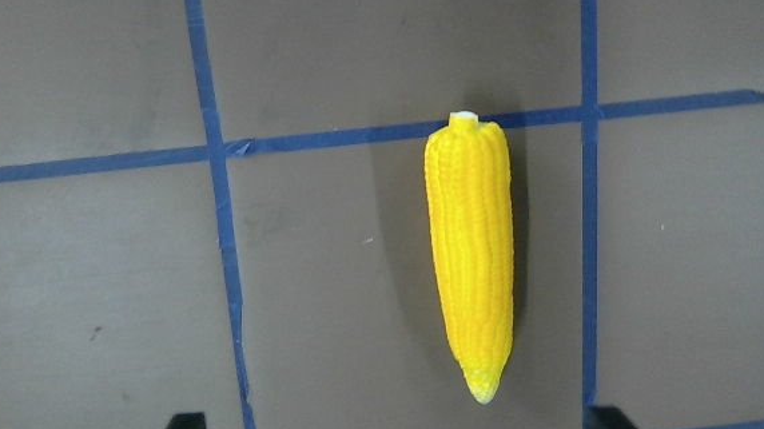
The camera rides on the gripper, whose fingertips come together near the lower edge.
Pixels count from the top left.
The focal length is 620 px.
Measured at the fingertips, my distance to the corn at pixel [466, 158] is 9 inches.
